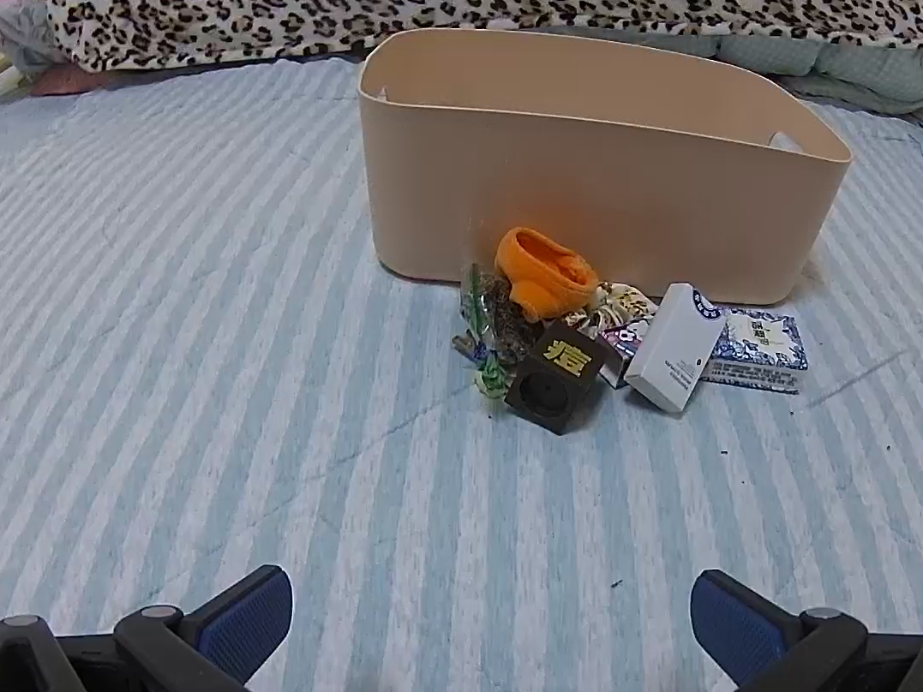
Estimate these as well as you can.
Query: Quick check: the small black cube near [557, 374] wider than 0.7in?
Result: yes
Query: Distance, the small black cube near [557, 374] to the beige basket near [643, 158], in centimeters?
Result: 12.3cm
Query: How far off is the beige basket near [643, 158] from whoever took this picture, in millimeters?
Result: 299mm
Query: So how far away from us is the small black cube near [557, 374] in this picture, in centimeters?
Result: 28.3cm
